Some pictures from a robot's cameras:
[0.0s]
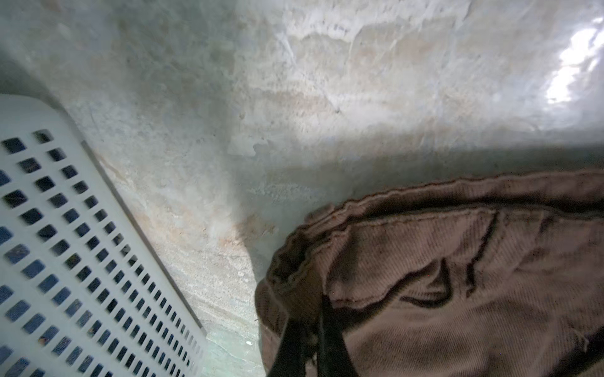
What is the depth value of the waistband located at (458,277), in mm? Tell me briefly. About 106 millimetres from the camera.
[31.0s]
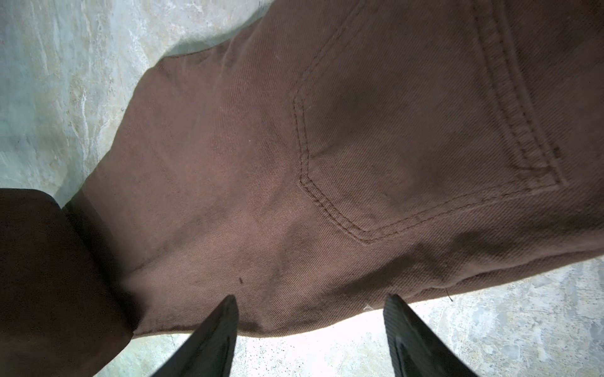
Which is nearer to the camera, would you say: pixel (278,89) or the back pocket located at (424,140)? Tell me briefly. It looks like the back pocket located at (424,140) is nearer.
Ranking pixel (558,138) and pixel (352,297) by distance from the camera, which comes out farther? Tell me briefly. Pixel (352,297) is the farther one.
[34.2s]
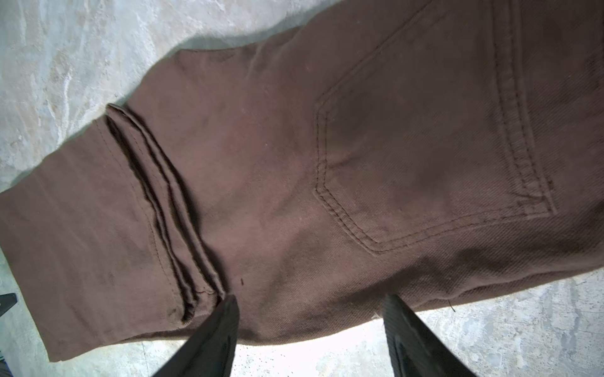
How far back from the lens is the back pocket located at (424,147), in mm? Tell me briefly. Roughly 134 millimetres.
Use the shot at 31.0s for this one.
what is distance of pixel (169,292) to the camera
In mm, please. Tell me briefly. I'd say 265 millimetres.
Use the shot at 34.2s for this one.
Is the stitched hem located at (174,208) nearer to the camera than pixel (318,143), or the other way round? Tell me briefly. Pixel (318,143), I think.
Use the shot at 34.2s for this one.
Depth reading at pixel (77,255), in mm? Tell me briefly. Its depth is about 268 millimetres.
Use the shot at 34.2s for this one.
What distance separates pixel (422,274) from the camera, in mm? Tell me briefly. Close to 141 millimetres.
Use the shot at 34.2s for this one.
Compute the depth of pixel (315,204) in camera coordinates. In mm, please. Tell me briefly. 157 millimetres from the camera.
